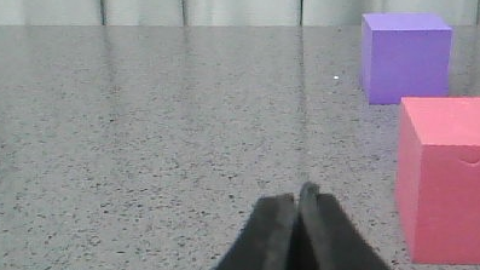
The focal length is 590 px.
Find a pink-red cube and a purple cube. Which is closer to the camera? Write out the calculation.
Pink-red cube: pixel (478, 156), depth ≈ 25.0 cm
Purple cube: pixel (405, 45), depth ≈ 44.8 cm
Compare the depths: 25.0 < 44.8
Answer: pink-red cube
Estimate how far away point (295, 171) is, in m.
0.356
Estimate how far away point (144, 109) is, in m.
0.456
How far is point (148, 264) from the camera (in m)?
0.271
